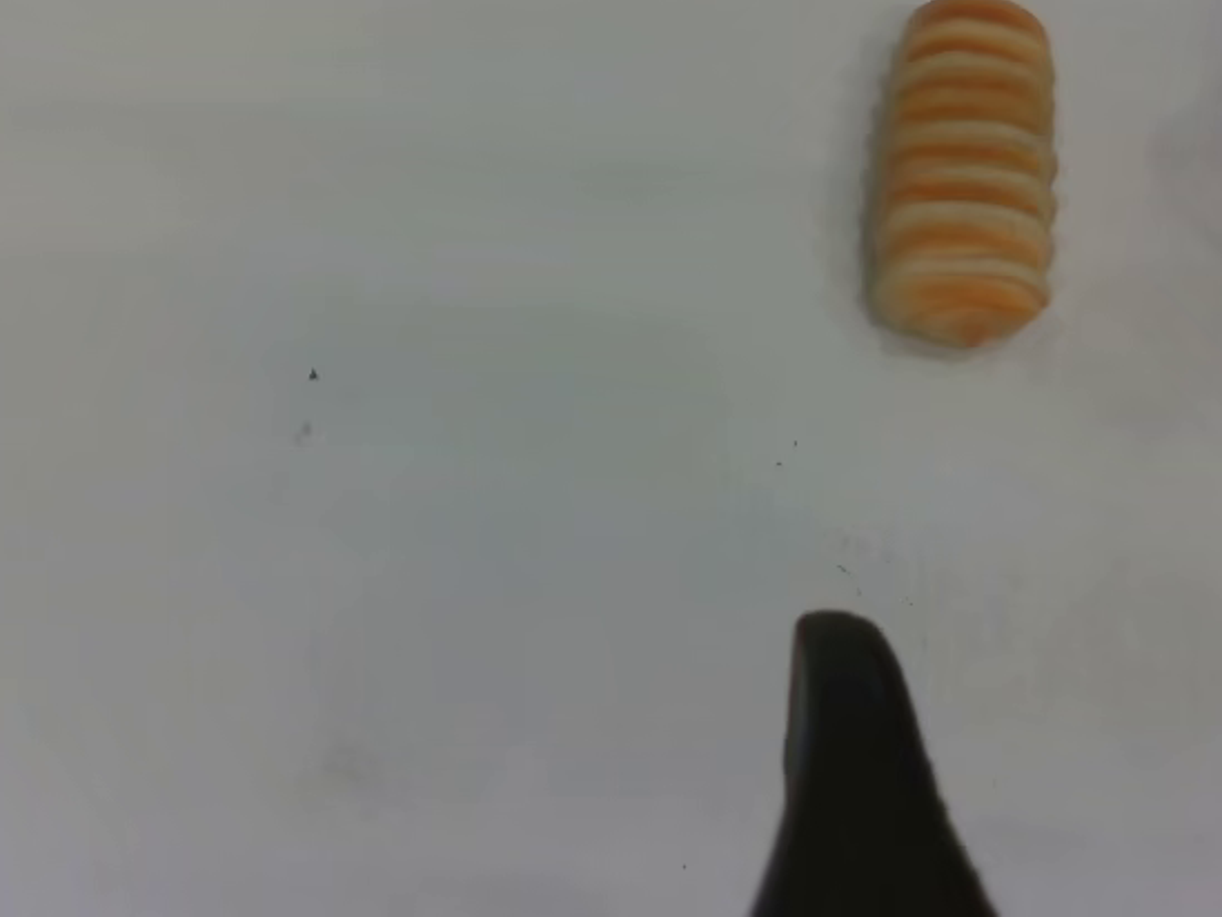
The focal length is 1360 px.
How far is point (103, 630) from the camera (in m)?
0.437
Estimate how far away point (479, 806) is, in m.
0.424
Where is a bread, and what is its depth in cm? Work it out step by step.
Location: (964, 168)
Endpoints: (871, 171), (1056, 171)
Apparent span = 1056 − 871 = 185 px
Physical span ≈ 6.5 cm
Distance = focal length × physical span ÷ apparent span = 1360 × 6.5 ÷ 185 = 47.8 cm
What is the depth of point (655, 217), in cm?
51.6
